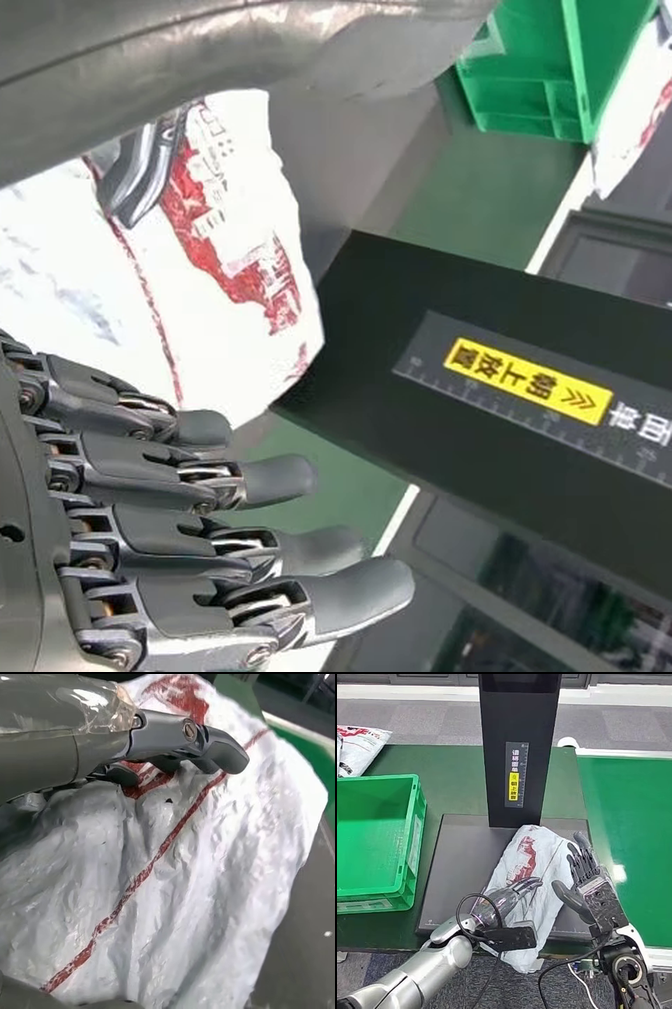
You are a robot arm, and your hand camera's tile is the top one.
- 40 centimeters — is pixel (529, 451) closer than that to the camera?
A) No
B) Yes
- B
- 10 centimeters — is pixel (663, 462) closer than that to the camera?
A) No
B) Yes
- A
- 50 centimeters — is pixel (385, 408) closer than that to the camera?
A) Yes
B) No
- A
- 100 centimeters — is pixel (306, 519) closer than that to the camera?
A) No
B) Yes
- B
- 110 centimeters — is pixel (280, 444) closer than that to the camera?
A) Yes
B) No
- A
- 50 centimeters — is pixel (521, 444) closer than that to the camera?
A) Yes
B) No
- A
